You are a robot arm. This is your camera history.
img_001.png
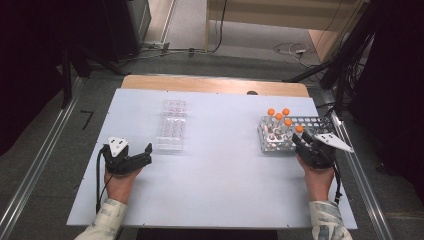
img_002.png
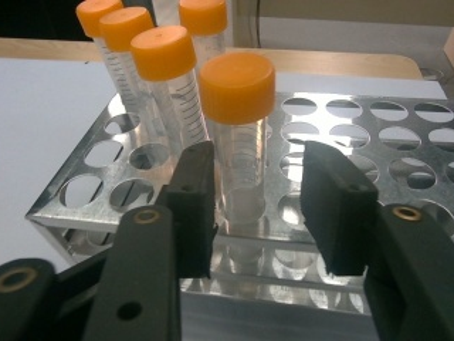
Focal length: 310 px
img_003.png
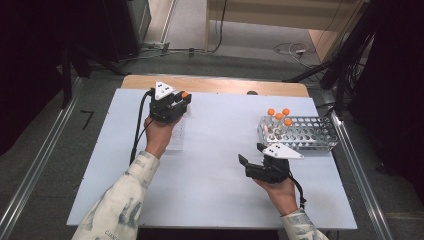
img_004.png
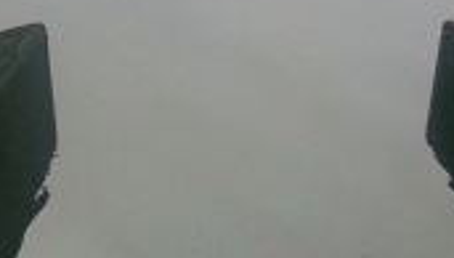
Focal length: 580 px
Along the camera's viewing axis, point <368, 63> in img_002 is 38 centimetres out.
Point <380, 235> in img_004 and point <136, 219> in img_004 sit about 8 centimetres from each other.
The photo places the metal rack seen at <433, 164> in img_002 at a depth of 13 centimetres.
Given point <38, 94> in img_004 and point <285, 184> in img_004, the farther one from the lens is point <285, 184> in img_004.
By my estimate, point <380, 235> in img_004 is 19 centimetres from the camera.
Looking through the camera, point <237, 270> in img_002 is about 13 centimetres away.
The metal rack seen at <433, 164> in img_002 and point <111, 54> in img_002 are 15 centimetres apart.
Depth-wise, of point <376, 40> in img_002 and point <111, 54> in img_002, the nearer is point <111, 54> in img_002.
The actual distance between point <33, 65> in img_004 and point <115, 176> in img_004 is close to 12 centimetres.
